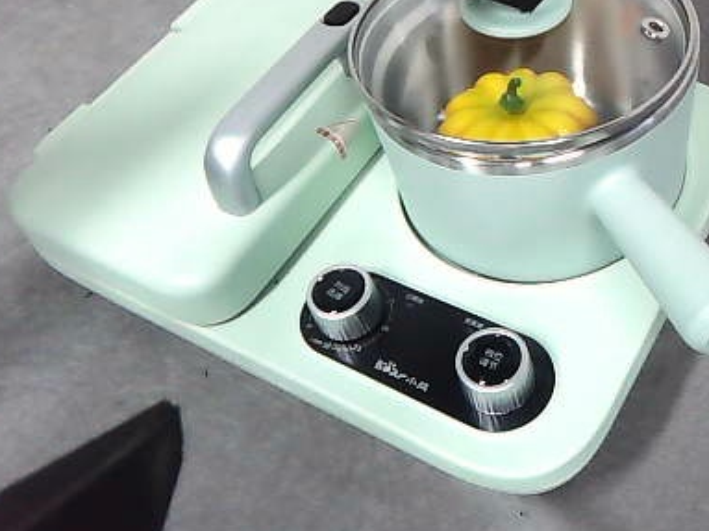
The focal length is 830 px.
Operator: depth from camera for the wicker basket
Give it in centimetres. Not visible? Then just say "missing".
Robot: missing
